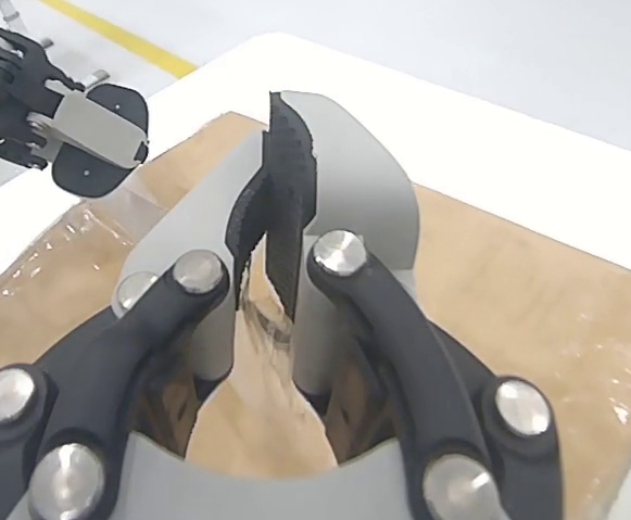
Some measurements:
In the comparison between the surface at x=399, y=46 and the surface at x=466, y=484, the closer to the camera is the surface at x=466, y=484.
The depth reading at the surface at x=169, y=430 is 3.3 inches.
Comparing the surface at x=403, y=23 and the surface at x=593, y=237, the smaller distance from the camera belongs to the surface at x=593, y=237.
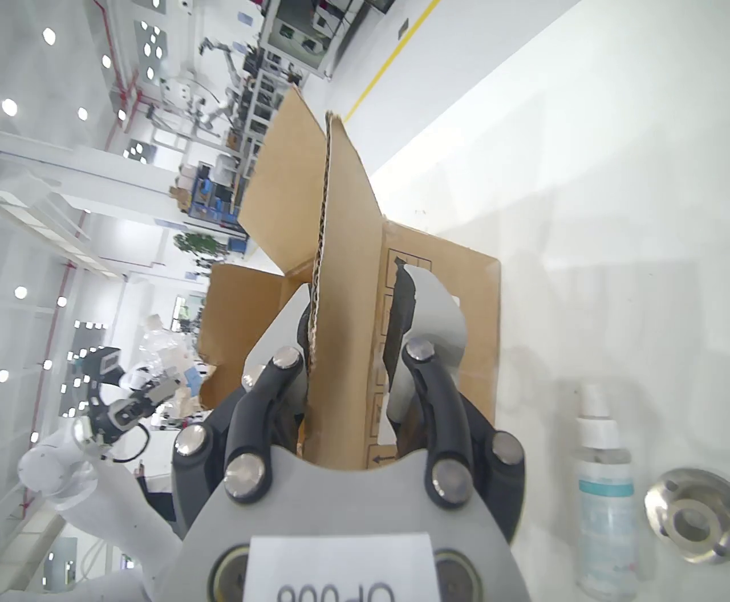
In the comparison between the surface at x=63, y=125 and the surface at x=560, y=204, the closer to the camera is the surface at x=560, y=204.
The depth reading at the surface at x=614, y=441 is 7.3 inches.
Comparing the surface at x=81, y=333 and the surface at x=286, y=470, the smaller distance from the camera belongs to the surface at x=286, y=470.
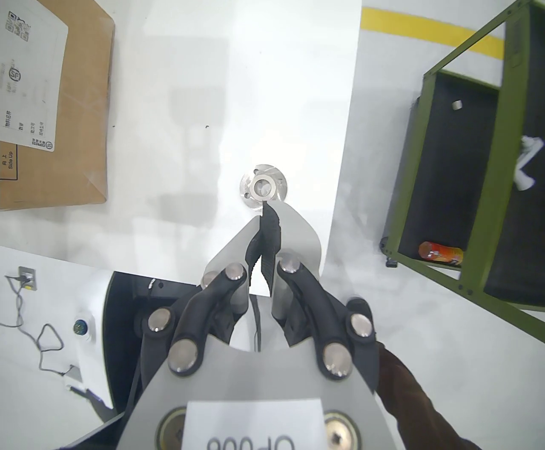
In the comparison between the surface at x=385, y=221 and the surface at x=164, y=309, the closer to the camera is the surface at x=164, y=309.
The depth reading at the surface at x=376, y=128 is 31.5 inches.
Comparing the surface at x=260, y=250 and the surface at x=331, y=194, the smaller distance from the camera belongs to the surface at x=260, y=250.
